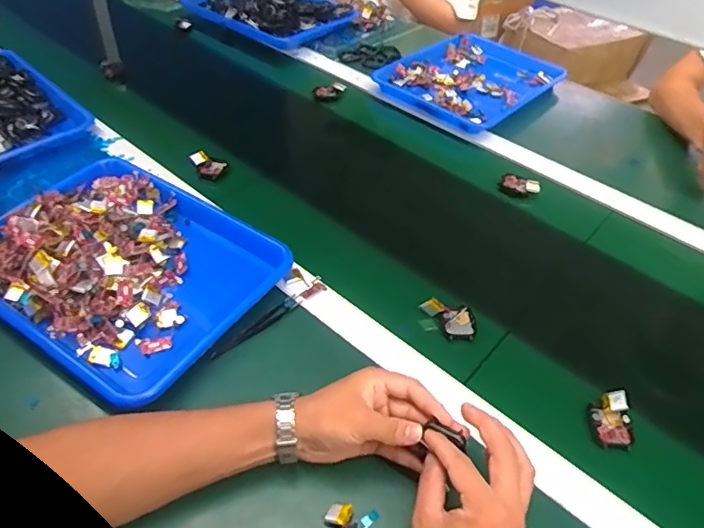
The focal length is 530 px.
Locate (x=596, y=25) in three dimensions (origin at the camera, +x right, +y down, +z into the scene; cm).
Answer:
(105.5, -103.2, 229.2)

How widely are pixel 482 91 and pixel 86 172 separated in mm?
664

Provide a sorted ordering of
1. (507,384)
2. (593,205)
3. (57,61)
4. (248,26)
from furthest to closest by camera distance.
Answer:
1. (57,61)
2. (248,26)
3. (593,205)
4. (507,384)

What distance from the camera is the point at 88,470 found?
39.3 cm

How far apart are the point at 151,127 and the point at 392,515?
5.162ft

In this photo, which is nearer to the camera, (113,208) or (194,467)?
(194,467)

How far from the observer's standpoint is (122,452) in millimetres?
406

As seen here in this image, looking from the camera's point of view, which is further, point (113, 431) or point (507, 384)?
point (507, 384)

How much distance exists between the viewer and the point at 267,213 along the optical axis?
0.739 metres

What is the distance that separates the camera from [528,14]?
2250 millimetres

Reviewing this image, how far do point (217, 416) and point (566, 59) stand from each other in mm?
2204

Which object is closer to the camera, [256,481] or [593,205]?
[256,481]

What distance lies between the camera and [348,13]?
1064 mm

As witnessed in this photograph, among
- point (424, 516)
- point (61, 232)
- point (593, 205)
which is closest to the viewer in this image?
point (424, 516)

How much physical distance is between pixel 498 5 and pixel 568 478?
241.7cm

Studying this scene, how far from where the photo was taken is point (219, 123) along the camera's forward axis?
5.768 feet

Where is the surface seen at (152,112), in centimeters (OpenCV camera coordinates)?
(-63.0, -47.7, 165.9)

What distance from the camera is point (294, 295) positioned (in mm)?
599

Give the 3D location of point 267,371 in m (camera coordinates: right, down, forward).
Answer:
(-0.087, 0.111, 0.546)

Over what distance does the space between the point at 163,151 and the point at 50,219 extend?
4.065ft

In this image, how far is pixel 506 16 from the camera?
7.663ft

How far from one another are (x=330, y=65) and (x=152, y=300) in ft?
2.052

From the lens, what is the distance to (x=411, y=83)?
945 mm
